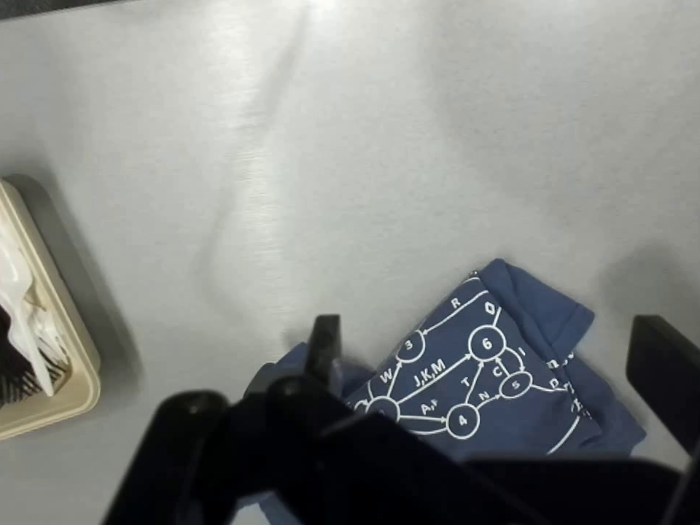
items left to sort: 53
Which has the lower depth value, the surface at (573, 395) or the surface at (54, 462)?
surface at (573, 395)
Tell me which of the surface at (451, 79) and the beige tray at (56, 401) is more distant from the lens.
beige tray at (56, 401)
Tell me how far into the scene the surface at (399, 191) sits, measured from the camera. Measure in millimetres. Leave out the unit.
421
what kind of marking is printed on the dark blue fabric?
a white diagram of numbered circles and arrows
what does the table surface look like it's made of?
it looks like brushed metal.
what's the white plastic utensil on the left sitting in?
a beige tray
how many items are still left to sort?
53 items
